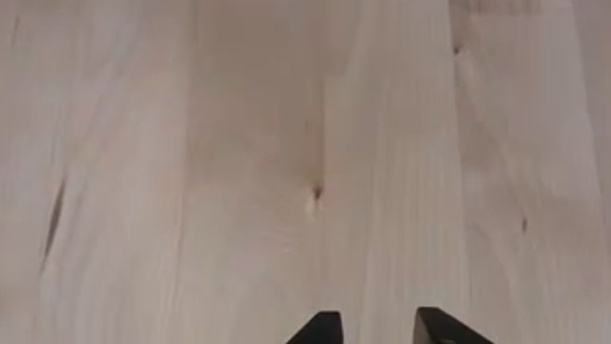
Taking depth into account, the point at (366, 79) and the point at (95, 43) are 0.10 meters apart.
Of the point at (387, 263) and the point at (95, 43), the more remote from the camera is the point at (95, 43).
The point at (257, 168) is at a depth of 0.21 meters.
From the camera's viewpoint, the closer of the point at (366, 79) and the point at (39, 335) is the point at (39, 335).
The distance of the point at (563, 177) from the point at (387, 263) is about 0.07 meters.
